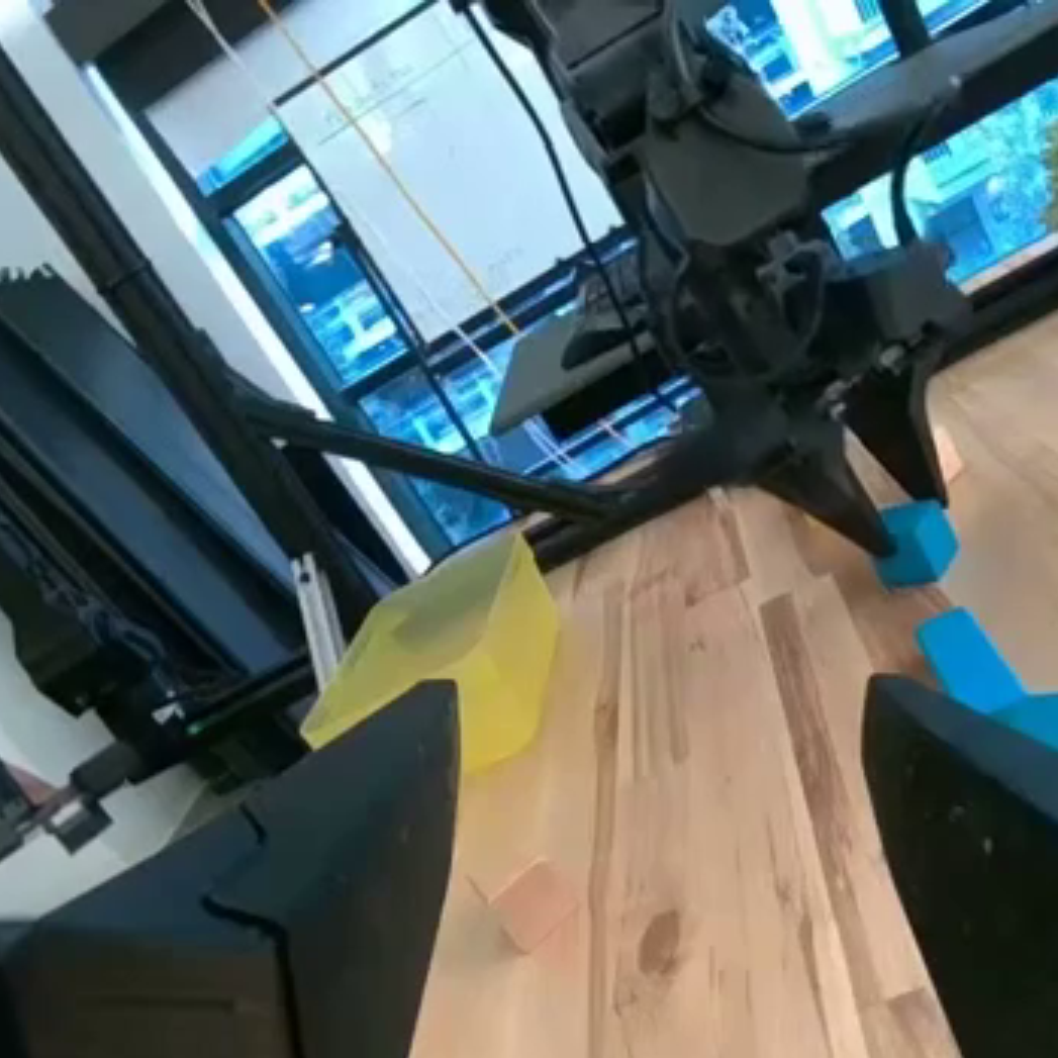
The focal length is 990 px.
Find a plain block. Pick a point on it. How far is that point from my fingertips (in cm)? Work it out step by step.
Where the fingertips would meet: at (675, 718), depth ≈ 10.9 cm
Plain block: at (914, 565), depth ≈ 47.2 cm
Ahead = object depth - fingertip depth = 47.2 - 10.9 = 36.3 cm
Right of the fingertips ≈ 15.0 cm
Down from the fingertips ≈ -1.1 cm
Distance = √(ahead² + right² + down²) = √(36.3² + 15.0² + (-1.1)²) = 39.3 cm
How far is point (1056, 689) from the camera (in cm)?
36.6
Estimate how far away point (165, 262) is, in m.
3.411
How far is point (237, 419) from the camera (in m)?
0.755
